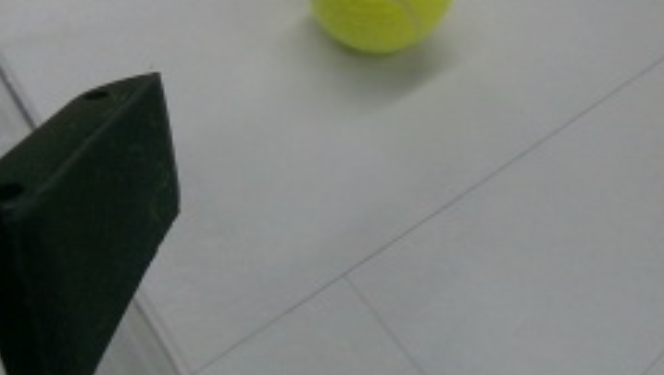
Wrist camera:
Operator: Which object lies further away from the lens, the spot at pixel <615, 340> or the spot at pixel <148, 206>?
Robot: spot at pixel <615, 340>
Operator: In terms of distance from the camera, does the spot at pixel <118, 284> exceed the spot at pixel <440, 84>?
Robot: no
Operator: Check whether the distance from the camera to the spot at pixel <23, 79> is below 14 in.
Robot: yes
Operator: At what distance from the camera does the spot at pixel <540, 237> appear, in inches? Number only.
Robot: 9.0
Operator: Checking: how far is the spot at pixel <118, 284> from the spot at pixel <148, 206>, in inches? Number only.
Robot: 0.5
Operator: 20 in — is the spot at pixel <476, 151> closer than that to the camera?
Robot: yes
